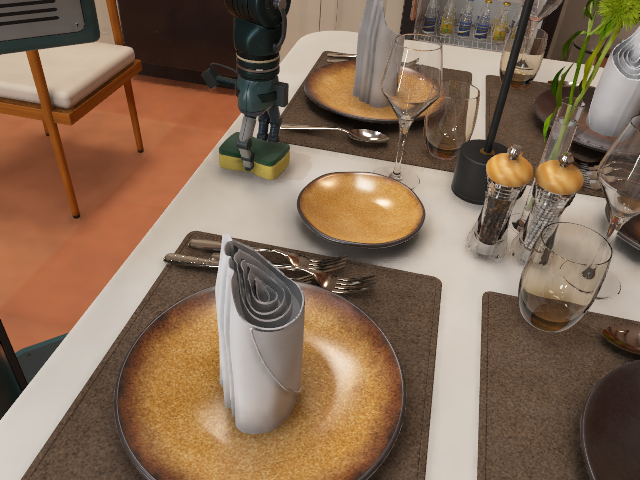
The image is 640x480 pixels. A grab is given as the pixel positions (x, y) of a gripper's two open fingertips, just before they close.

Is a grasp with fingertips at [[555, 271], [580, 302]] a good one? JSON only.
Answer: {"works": false, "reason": "slips"}

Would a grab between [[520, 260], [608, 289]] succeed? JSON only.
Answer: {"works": true}

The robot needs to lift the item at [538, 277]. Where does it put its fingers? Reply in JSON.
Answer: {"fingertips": [[519, 259], [603, 294]]}

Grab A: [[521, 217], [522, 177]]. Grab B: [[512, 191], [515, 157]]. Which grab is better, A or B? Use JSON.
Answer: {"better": "B", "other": "finger_hits_object"}

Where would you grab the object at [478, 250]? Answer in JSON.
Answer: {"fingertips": [[484, 160], [530, 184]]}

